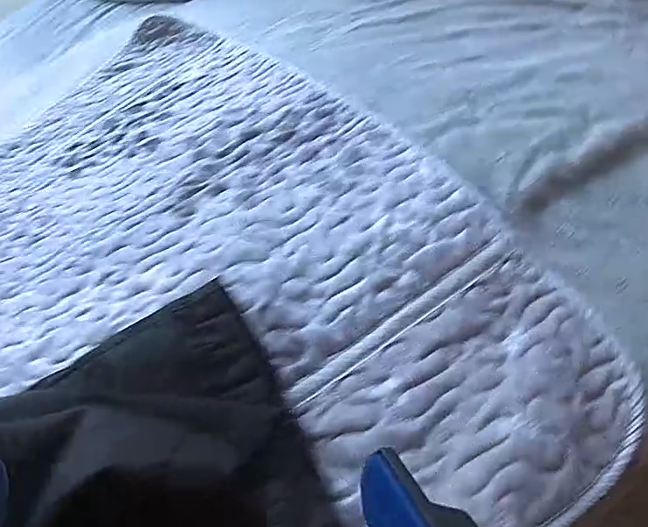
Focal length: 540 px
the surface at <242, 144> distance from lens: 52.6 cm
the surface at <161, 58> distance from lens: 73.9 cm
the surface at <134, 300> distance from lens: 41.0 cm
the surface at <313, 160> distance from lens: 47.8 cm
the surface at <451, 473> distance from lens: 27.9 cm
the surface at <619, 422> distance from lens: 27.9 cm
